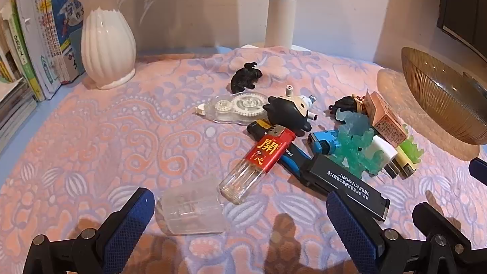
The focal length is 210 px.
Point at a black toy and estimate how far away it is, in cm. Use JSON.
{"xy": [246, 76], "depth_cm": 25.2}
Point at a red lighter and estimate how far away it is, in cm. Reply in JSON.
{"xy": [258, 163], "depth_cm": 15.9}
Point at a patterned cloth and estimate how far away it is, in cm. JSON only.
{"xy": [90, 147], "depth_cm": 17.7}
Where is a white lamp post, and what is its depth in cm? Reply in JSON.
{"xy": [282, 5], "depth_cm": 28.3}
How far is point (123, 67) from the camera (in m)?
0.27
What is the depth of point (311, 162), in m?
0.15
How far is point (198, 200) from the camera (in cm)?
14.7
